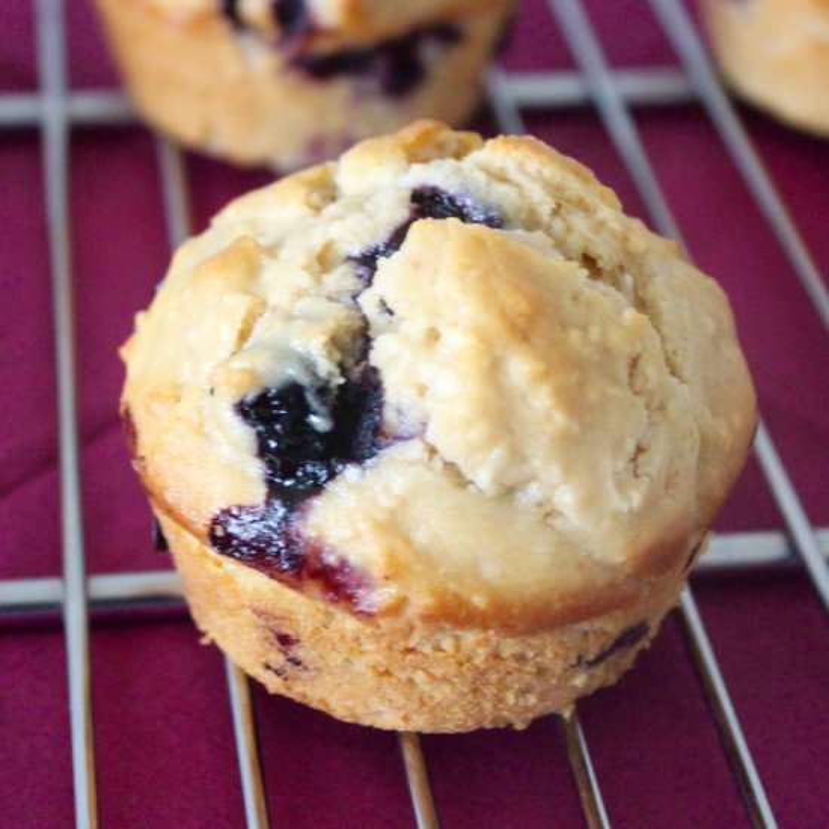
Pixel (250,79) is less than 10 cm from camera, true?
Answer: Nope
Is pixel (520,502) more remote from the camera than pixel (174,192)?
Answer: Nope
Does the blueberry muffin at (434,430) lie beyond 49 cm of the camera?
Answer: Nope
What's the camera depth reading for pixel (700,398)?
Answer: 23.5 cm
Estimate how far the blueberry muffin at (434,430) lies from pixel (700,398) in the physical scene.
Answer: 3.5 cm
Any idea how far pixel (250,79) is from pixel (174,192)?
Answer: 2.4 cm
